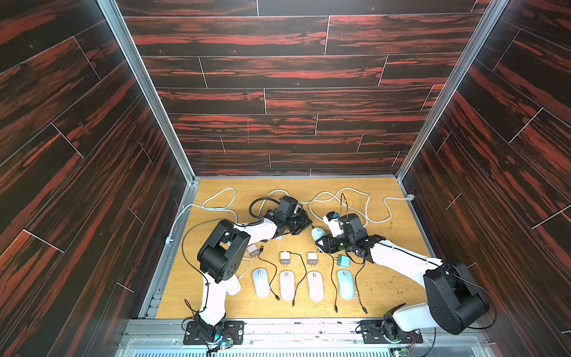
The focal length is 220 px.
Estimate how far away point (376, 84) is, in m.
0.861
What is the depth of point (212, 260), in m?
0.531
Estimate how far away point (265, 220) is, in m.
0.699
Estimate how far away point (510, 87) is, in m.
0.639
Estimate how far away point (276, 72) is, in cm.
82.0
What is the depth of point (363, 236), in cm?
70.8
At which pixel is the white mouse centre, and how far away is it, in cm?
(260, 276), 84.7 cm
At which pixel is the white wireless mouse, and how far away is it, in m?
(237, 286), 0.850 m
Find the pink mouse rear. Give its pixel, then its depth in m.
(316, 291), 0.834 m
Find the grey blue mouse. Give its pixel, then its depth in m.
(346, 288), 0.833 m
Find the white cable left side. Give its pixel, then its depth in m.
(169, 240), 1.012 m
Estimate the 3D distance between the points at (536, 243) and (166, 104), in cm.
132.0
